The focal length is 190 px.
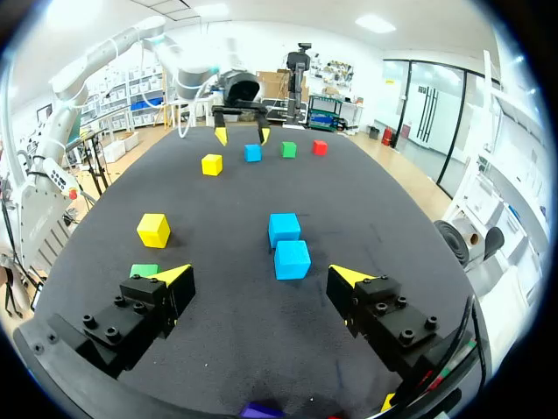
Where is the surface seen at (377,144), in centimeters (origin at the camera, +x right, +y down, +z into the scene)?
(226.5, -144.5, 358.0)

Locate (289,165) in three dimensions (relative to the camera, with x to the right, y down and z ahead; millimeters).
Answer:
(24, -97, 398)

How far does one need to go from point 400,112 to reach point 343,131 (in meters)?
1.59

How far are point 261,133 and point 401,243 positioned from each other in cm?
36.9

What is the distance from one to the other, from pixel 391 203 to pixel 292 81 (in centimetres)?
240.6

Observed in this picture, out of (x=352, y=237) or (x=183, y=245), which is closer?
(x=183, y=245)

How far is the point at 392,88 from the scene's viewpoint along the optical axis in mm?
3239

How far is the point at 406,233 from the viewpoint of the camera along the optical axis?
10.26 inches

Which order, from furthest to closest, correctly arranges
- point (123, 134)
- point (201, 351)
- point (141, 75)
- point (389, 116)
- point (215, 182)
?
point (389, 116), point (141, 75), point (123, 134), point (215, 182), point (201, 351)

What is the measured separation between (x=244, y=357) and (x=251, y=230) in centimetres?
15.3

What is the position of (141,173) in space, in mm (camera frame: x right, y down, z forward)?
(-297, -77, 316)

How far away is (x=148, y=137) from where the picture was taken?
8.947ft

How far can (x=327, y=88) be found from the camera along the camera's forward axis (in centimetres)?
356.6

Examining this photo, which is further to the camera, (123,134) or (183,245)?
(123,134)

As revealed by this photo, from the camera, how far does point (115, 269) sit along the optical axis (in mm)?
147

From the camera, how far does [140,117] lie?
311.6cm

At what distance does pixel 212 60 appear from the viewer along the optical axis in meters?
0.35

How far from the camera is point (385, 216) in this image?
290 millimetres

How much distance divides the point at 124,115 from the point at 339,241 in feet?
15.34

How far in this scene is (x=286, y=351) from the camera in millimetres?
125

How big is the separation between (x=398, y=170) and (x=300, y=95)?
1.94m

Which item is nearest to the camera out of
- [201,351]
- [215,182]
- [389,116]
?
[201,351]

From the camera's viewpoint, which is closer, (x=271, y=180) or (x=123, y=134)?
(x=271, y=180)
